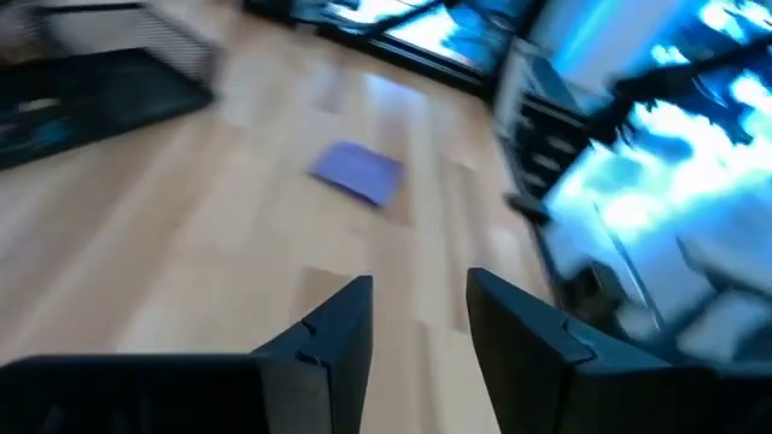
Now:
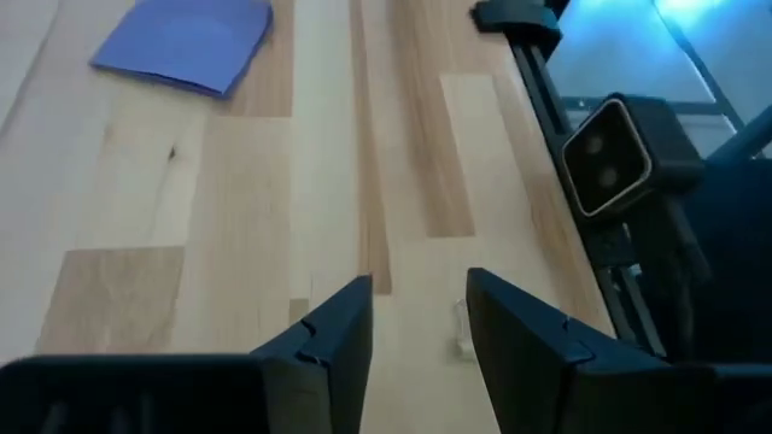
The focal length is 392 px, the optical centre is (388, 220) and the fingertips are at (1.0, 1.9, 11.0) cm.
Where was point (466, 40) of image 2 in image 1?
[500, 210]
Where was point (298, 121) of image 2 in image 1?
[417, 232]
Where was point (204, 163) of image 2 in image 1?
[370, 239]
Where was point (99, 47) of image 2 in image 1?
[310, 164]
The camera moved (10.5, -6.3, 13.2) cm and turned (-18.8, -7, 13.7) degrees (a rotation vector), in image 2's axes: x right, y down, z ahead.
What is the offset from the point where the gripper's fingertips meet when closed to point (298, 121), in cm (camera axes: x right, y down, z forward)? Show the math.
Match in image 1: (417, 232)
Lens distortion: small
Corrected for the turn = (417, 232) rotated by (18.8, 7, -13.7) degrees = (454, 86)
Parallax in x = 454 - 298 = 156 px
Pixels from centre = 454 - 388 = 66 px
Depth = (focal length * move right - pixels from centre * move ahead) / parallax = (392 * 10.5 - 66 * 13.2) / 156 = (4116 - 871.2) / 156 = 3244.8 / 156 = 20.8 cm
Right of the camera = (x - centre x) * depth / focal length = (298 - 388) * 20.8 / 392 = -4.8 cm
Down from the camera = (y - centre y) * depth / focal length = (121 - 220) * 20.8 / 392 = -5.3 cm
From the fingertips = (right, down, depth) - fingertips = (-4.8, -5.3, 20.8) - (1.0, 1.9, 11.0) = (-5.8, -7.2, 9.8) cm
Between the fingers? no
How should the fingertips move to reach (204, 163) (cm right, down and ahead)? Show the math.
Match in image 1: (370, 239)
Lens distortion: small
Corrected for the turn = (370, 239) rotated by (18.8, 7, -13.7) degrees = (407, 106)
Parallax in x = 407 - 204 = 203 px
Pixels from centre = 407 - 388 = 19 px
Depth = (focal length * move right - pixels from centre * move ahead) / parallax = (392 * 10.5 - 19 * 13.2) / 203 = (4116 - 250.8) / 203 = 3865.2 / 203 = 19.0 cm
Right of the camera = (x - centre x) * depth / focal length = (204 - 388) * 19.0 / 392 = -8.9 cm
Down from the camera = (y - centre y) * depth / focal length = (163 - 220) * 19.0 / 392 = -2.8 cm
From the fingertips = (right, down, depth) - fingertips = (-8.9, -2.8, 19.0) - (1.0, 1.9, 11.0) = (-9.9, -4.7, 8.0) cm
Between the fingers? no
